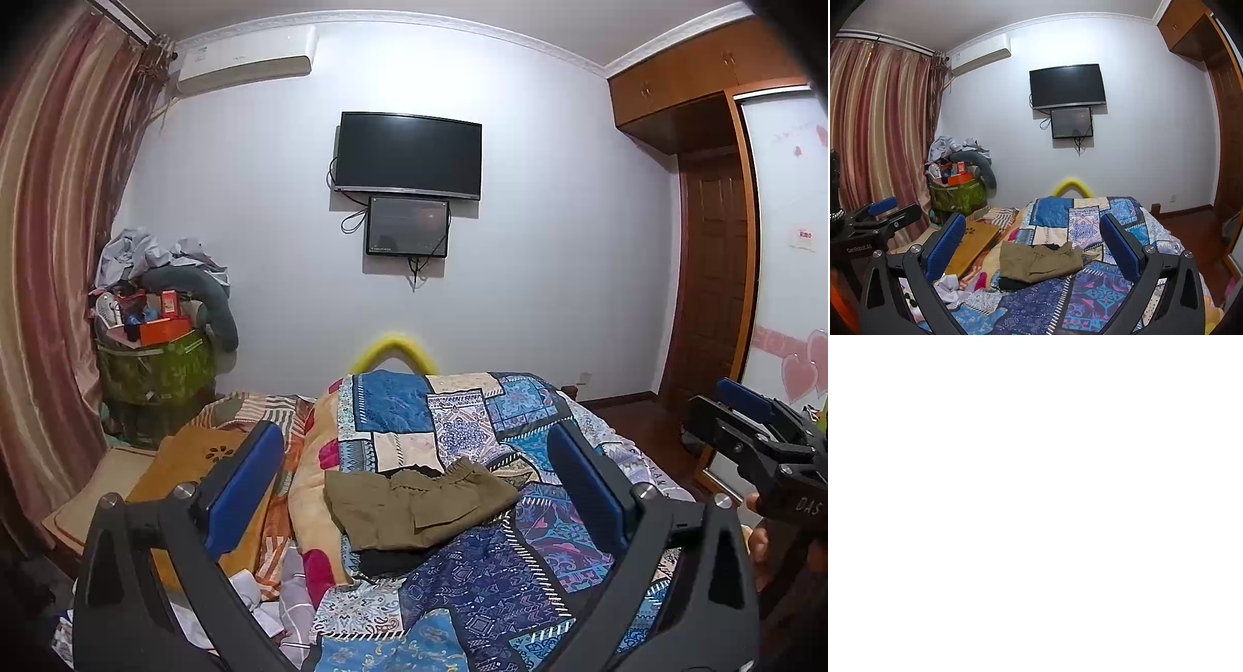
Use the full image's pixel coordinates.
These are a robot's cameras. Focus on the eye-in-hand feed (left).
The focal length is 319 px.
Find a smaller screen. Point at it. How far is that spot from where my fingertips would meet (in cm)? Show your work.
Where the fingertips would meet: pixel (416, 416), depth ≈ 13.1 cm
Smaller screen: pixel (407, 226), depth ≈ 146.4 cm
Ahead = object depth - fingertip depth = 146.4 - 13.1 = 133.3 cm
Right of the fingertips ≈ -4.0 cm
Down from the fingertips ≈ -54.6 cm
Total distance = √(ahead² + right² + down²) = √(133.3² + (-4.0)² + (-54.6)²) = 144.1 cm
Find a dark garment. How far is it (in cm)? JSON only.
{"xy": [386, 561], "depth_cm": 40.9}
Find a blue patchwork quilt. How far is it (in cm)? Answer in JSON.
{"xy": [466, 584], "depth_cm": 31.3}
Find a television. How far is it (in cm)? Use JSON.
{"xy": [409, 155], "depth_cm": 137.5}
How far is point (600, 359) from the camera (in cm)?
192.2
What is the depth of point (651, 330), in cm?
196.1
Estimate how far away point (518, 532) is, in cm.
40.8
